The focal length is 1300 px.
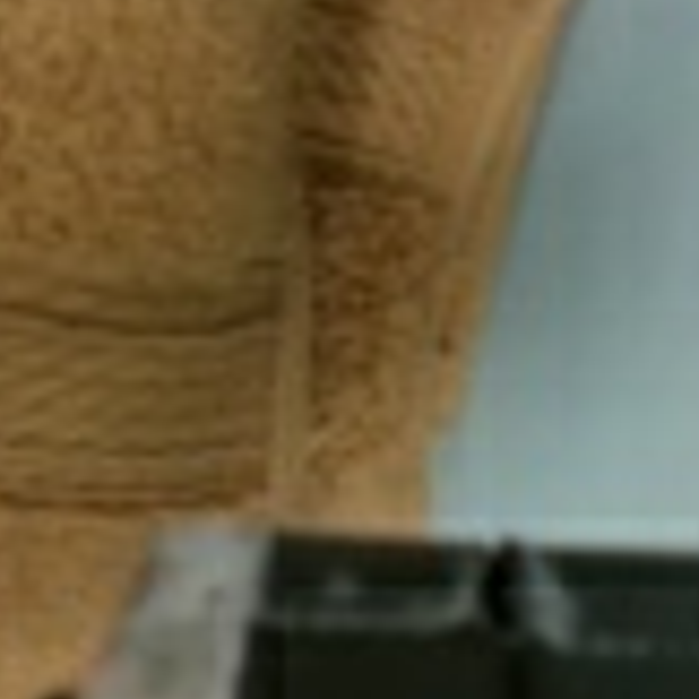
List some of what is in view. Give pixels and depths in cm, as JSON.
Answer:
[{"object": "towel", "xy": [133, 263], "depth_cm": 14.6}]

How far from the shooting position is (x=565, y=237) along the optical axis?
205 mm

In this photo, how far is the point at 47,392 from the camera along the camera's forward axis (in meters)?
0.148

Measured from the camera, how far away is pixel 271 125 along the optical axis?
0.499 feet

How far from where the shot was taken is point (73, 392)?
0.490 ft

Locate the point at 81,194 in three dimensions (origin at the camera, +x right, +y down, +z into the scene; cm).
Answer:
(-2.7, -1.6, 13.9)

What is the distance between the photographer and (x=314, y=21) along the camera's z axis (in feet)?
0.569

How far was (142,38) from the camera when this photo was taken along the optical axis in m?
0.134

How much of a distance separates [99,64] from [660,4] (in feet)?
0.302

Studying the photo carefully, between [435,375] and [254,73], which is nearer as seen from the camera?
[254,73]

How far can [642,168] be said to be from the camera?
20.0 cm

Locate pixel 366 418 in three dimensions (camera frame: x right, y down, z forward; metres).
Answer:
(0.003, 0.010, 0.194)

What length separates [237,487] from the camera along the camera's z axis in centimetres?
16.7

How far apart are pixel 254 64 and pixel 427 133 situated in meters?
0.043

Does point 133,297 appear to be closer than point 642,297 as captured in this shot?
Yes

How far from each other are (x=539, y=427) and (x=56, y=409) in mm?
96

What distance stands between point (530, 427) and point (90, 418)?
91mm

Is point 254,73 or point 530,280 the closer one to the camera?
point 254,73
